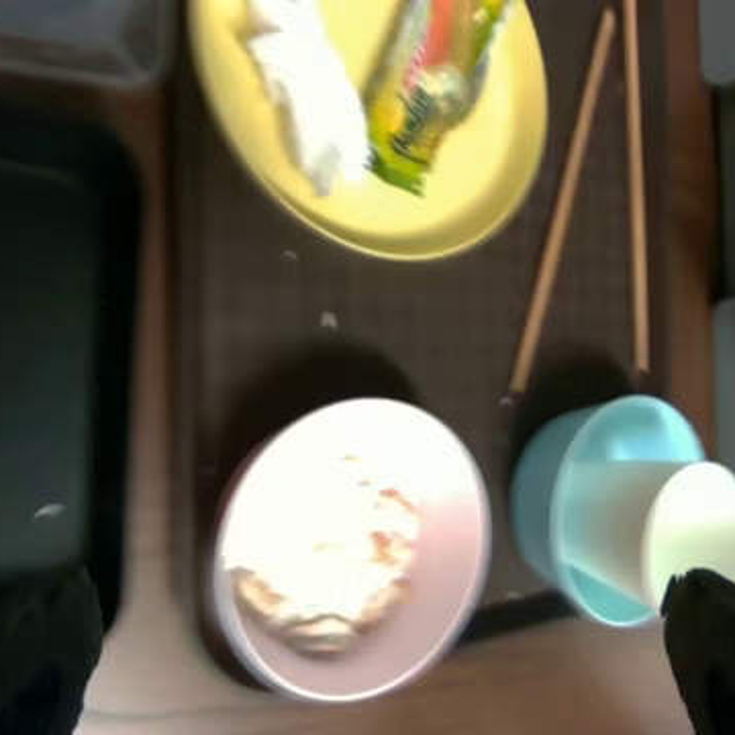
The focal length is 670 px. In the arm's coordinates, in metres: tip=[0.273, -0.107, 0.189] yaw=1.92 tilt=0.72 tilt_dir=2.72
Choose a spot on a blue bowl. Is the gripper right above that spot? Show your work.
Blue bowl: at (633, 427)
Going straight down, the gripper lands at: (120, 467)
Offset right in the picture: about 0.254 m
Offset up in the picture: about 0.014 m
Picture right, in the arm's axes = (cos(yaw), sin(yaw)) = (cos(1.92), sin(1.92)) = (-0.342, 0.940)
Picture up, in the arm's axes = (-sin(yaw), cos(yaw)) = (-0.940, -0.342)
Move = offset right * picture right + offset up * picture up = 0.254 * (-0.342, 0.940) + 0.014 * (-0.940, -0.342) = (-0.100, 0.234) m
Target = tip + move = (0.273, -0.107) + (-0.100, 0.234) = (0.173, 0.127) m
Distance to move = sqrt((-0.100)^2 + 0.234^2) = 0.254 m
Lined up (within 0.02 m)? 0.254 >= 0.02, so no
